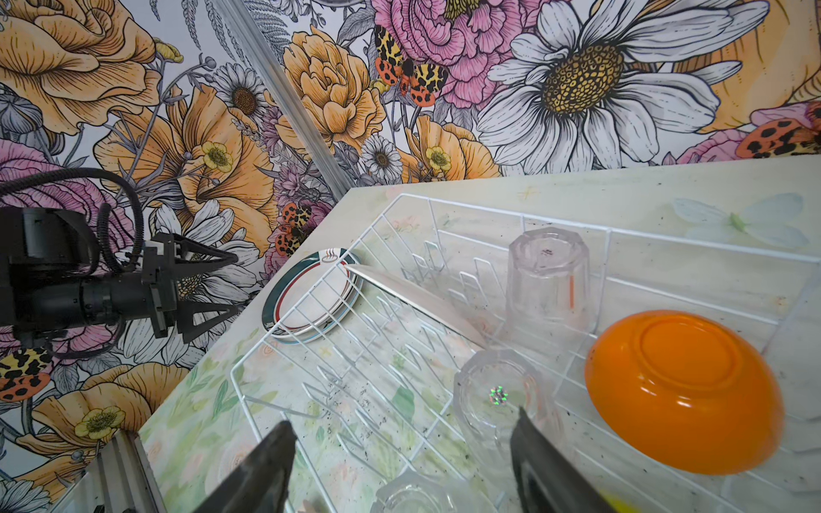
**Hey, the gripper's getting a bit close to the orange bowl near x=682, y=387 — which way should it scoot sideways to back off?**
left

**Which horizontal direction does the rack near x=363, y=394 take toward the orange bowl near x=682, y=387 in this image, right or left?**
right

**If the gripper picked up the orange bowl near x=682, y=387, would it bring it closer to the camera or farther from the camera to place it at the rack near x=363, y=394?**
farther

